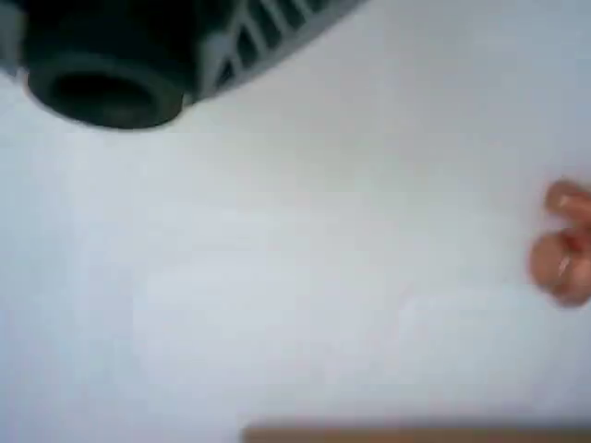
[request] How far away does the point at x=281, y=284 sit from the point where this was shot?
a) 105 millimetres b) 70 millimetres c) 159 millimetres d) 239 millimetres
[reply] c
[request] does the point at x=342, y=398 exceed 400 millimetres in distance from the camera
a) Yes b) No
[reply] b
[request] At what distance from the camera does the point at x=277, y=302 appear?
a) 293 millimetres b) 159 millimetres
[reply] b
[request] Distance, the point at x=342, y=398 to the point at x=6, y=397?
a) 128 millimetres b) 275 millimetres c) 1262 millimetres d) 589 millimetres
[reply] a
